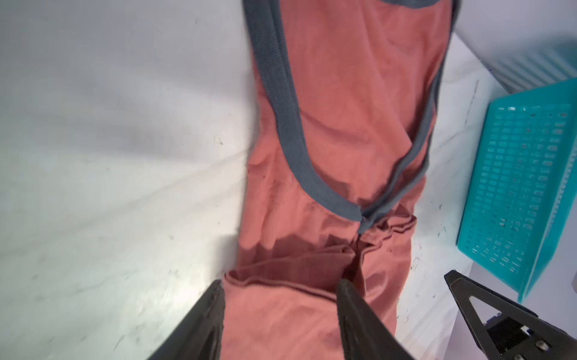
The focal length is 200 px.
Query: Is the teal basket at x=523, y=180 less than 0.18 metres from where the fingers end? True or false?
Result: false
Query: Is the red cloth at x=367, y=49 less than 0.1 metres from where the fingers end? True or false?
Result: false
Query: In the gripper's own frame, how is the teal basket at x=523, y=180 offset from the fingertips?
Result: right: 0.360 metres, down: 0.053 metres, forward: 0.206 metres
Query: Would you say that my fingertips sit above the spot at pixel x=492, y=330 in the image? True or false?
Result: true
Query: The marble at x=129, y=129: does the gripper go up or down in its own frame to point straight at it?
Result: up
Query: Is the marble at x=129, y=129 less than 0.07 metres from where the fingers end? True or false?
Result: false
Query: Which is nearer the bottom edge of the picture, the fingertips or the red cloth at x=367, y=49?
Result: the fingertips
